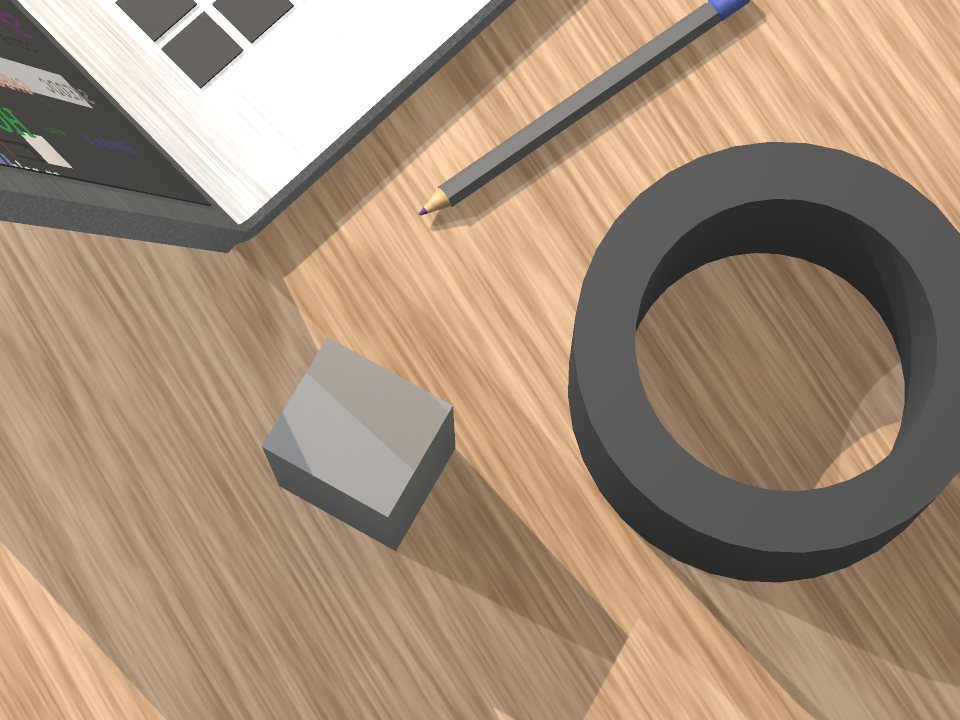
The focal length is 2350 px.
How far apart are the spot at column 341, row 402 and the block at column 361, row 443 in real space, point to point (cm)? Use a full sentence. Measured point to point, the spot at column 341, row 402 and the block at column 361, row 443 are 1.2 centimeters apart.
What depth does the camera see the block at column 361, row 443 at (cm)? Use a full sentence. In this image, the depth of the block at column 361, row 443 is roughly 58.4 centimeters.
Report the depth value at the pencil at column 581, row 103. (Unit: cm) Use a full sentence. The distance between the camera and the pencil at column 581, row 103 comes out to 65.2 centimeters.
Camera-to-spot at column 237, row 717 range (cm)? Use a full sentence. The range from the camera to the spot at column 237, row 717 is 61.8 centimeters.
